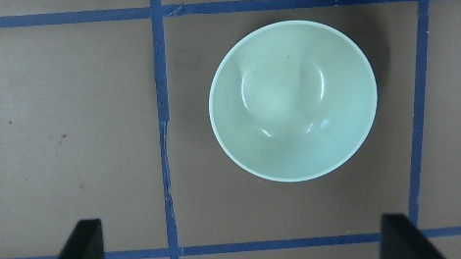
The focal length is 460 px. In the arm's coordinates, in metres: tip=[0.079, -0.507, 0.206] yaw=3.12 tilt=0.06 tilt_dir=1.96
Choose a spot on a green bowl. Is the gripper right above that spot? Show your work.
Green bowl: pixel (293, 92)
Where the gripper would land: (214, 91)
Offset right in the picture ≈ 0.073 m
Offset up in the picture ≈ -0.012 m
Picture right, in the arm's axes = (cos(yaw), sin(yaw)) = (cos(3.12), sin(3.12)) = (-1.000, 0.022)
Picture up, in the arm's axes = (-sin(yaw), cos(yaw)) = (-0.022, -1.000)
Move = offset right · picture right + offset up · picture up = 0.073 · (-1.000, 0.022) + (-0.012) · (-0.022, -1.000) = (-0.073, 0.014) m
Goal = tip + move = (0.079, -0.507) + (-0.073, 0.014) = (0.006, -0.493) m
Length of the move = √((-0.073)² + 0.014²) = 0.074 m
Lined up (within 0.02 m)? 0.074 ≥ 0.02, so no
